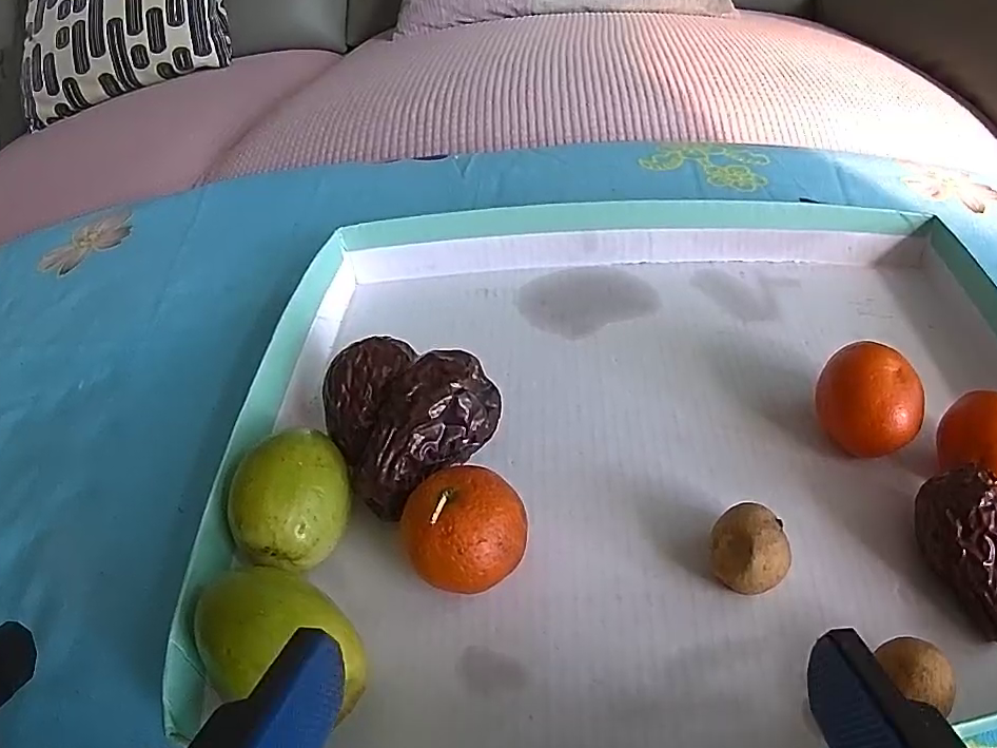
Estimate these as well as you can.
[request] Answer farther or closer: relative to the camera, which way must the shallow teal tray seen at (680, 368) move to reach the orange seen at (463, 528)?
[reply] closer
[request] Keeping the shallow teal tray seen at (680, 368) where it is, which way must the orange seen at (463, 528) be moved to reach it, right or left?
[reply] right
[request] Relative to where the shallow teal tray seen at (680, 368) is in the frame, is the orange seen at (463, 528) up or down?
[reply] down
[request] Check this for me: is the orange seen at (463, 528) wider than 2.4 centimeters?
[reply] Yes.
